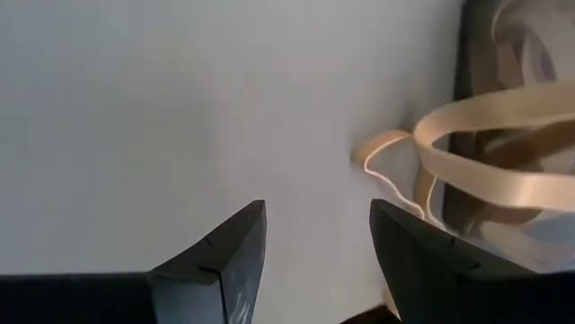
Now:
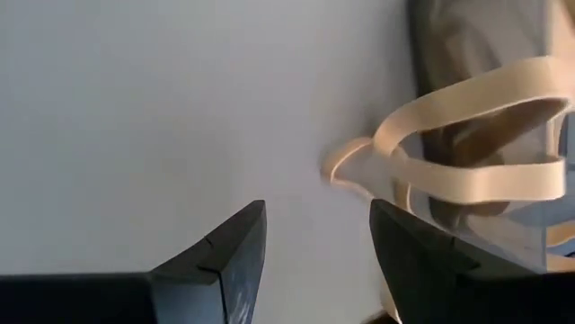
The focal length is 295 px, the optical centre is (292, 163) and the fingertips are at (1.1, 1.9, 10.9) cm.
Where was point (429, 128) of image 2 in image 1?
[471, 129]
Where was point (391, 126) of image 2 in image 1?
[431, 123]
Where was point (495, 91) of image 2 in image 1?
[552, 102]
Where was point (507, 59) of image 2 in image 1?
[565, 71]
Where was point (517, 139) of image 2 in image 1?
[561, 152]
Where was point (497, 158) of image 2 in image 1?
[537, 168]
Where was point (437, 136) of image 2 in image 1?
[469, 139]
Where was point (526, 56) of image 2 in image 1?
out of view
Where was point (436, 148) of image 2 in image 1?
[464, 151]
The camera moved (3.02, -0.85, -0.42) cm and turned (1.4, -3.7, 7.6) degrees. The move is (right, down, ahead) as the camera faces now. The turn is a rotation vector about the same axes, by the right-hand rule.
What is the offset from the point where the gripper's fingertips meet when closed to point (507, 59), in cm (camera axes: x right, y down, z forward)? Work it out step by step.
In image 1: (565, 71)
Lens distortion: small
Without the rotation = (565, 71) rotated by (-1.4, 3.7, -7.6) degrees = (584, 35)
Shift in x = 584 - 507 = 77 px
Pixels from centre = 584 - 292 = 292 px
Depth = (focal length · move right - pixels from centre · move ahead) / shift = (295 · 3.02 - 292 · (-0.42)) / 77 = (890.9 - (-122.64)) / 77 = 1013.54 / 77 = 13.2 cm
Right of the camera ≈ 9.8 cm
Down from the camera ≈ -4.7 cm
Offset = (right, down, depth) - fingertips = (9.8, -4.7, 13.2) - (1.1, 1.9, 10.9) = (8.7, -6.6, 2.3) cm
Between the fingers? no
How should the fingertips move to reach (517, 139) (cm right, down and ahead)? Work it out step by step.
In image 1: (561, 152)
Lens distortion: small
Without the rotation = (561, 152) rotated by (-1.4, 3.7, -7.6) degrees = (594, 120)
Shift in x = 594 - 517 = 77 px
Pixels from centre = 594 - 292 = 302 px
Depth = (focal length · move right - pixels from centre · move ahead) / shift = (295 · 3.02 - 302 · (-0.42)) / 77 = (890.9 - (-126.84)) / 77 = 1017.74 / 77 = 13.2 cm
Right of the camera = (x - centre x) · depth / focal length = (517 - 292) · 13.2 / 295 = 10.1 cm
Down from the camera = (y - centre y) · depth / focal length = (139 - 163) · 13.2 / 295 = -1.1 cm
Offset = (right, down, depth) - fingertips = (10.1, -1.1, 13.2) - (1.1, 1.9, 10.9) = (9.0, -3.0, 2.3) cm
Between the fingers? no
